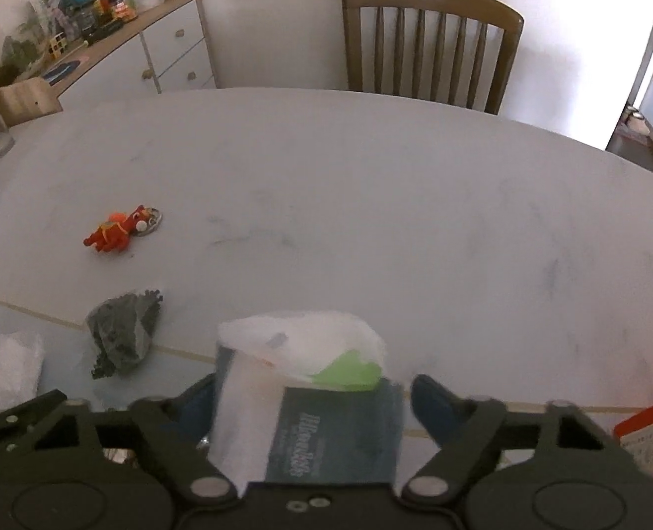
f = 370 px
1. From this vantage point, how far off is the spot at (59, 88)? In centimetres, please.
44.5
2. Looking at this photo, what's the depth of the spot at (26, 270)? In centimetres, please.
24.6
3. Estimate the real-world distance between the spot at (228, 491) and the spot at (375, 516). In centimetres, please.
2.5
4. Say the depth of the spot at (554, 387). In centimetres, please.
17.7
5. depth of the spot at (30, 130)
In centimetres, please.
41.6
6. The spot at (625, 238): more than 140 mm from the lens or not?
yes
